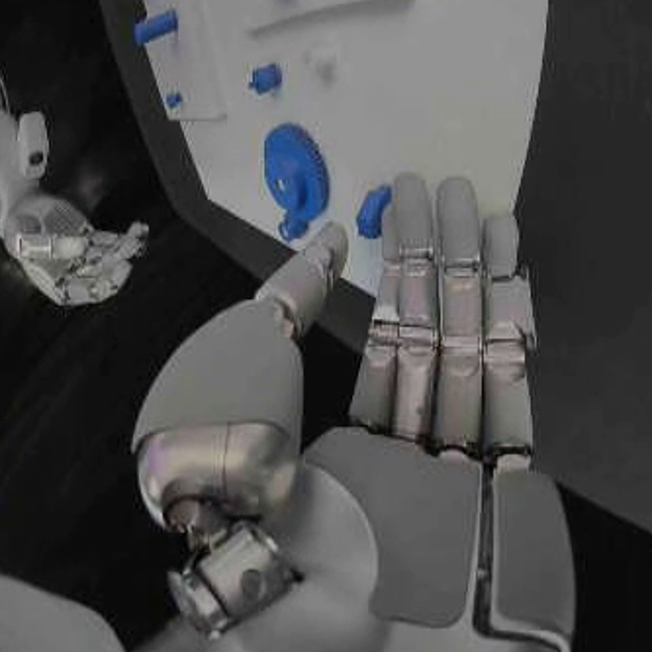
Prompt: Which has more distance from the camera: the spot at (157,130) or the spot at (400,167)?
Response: spot at (157,130)

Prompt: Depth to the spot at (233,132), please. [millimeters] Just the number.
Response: 206

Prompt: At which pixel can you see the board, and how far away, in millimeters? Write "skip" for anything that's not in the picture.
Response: (455,44), 71 millimetres

